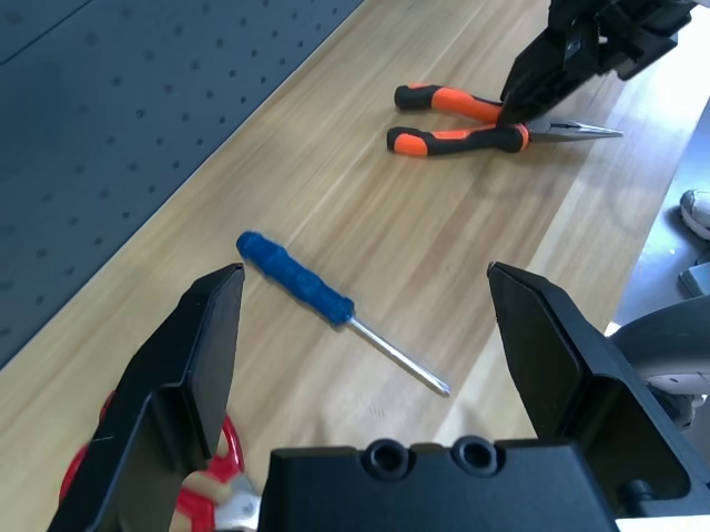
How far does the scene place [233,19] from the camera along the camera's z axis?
0.847 feet

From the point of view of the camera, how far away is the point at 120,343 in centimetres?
26.7

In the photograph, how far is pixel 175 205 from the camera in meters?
0.300

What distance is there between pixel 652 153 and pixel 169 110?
317 mm

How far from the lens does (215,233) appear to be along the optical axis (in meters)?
0.299

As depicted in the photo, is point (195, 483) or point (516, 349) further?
point (195, 483)

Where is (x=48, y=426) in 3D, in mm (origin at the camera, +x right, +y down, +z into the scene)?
(-179, 92, 255)

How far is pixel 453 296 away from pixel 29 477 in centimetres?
26.4

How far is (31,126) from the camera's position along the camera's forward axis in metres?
0.193

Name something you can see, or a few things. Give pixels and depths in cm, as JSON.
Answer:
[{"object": "slim blue-handled screwdriver", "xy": [334, 305], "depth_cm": 25.1}]

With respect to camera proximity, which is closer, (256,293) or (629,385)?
(629,385)

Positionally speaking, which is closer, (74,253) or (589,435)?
(589,435)

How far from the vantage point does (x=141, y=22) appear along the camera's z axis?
0.697 feet

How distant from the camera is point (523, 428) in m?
0.233

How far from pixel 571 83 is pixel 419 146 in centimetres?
9.8

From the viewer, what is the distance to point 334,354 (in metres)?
0.259

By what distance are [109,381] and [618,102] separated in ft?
1.301

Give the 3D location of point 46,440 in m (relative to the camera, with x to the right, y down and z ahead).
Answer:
(-0.178, 0.100, 0.252)
